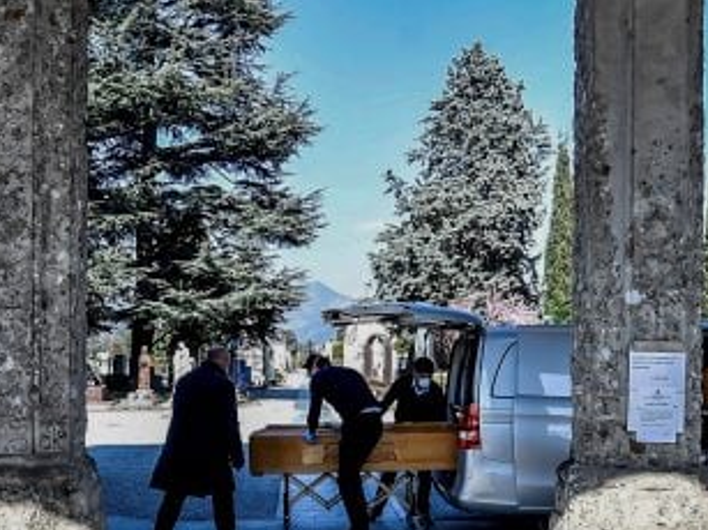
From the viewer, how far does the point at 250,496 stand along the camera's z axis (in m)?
12.9

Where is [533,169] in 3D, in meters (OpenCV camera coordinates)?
(6.65, -3.51, 38.53)

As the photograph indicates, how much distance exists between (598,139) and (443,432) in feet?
13.8

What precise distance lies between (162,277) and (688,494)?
2438cm

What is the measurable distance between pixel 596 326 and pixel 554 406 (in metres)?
3.40

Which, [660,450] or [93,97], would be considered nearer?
[660,450]

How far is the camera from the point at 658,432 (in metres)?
5.94

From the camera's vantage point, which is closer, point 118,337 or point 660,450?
point 660,450

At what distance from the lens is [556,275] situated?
38240 mm

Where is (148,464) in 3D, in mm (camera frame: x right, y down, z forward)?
(-3011, 2945, 15533)

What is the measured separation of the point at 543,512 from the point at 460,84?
3142 centimetres

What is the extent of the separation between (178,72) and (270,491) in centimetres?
1707

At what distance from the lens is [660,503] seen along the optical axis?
579 centimetres

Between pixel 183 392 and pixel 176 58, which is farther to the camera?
pixel 176 58

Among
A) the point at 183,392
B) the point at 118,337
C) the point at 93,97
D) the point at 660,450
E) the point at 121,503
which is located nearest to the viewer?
the point at 660,450

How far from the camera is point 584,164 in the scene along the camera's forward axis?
626cm

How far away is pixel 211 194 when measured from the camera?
2933cm

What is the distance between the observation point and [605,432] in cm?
603

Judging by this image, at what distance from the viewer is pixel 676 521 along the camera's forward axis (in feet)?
19.0

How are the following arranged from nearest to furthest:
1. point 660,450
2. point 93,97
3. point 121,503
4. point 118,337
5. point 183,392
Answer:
1. point 660,450
2. point 183,392
3. point 121,503
4. point 93,97
5. point 118,337

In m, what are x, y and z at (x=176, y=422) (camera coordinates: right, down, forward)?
(-1.44, 1.29, 8.60)

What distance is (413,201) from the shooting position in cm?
3786

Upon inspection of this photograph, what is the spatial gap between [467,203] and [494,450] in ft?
91.1
